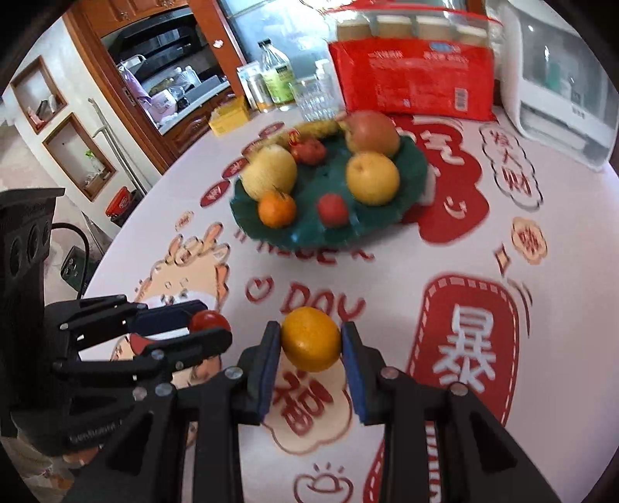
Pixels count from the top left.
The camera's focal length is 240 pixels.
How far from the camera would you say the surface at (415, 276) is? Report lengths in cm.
Roughly 18.7 cm.
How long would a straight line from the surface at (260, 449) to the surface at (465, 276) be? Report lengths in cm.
Roughly 22.3 cm.
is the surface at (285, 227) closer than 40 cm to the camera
Yep.
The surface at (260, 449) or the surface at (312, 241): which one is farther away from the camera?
The surface at (312, 241).
